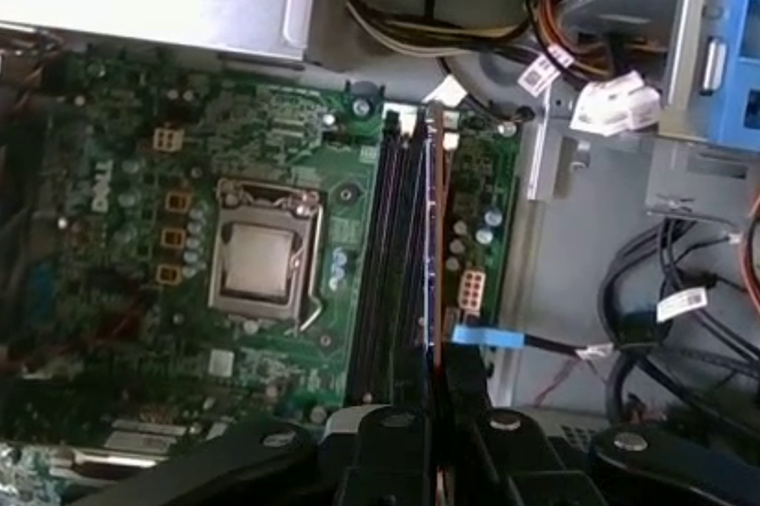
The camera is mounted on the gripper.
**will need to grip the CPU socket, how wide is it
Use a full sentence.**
To fit around the CPU socket, the fingers should spread 0.050 meters.

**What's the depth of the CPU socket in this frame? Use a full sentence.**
In this image, the depth of the CPU socket is roughly 0.358 meters.

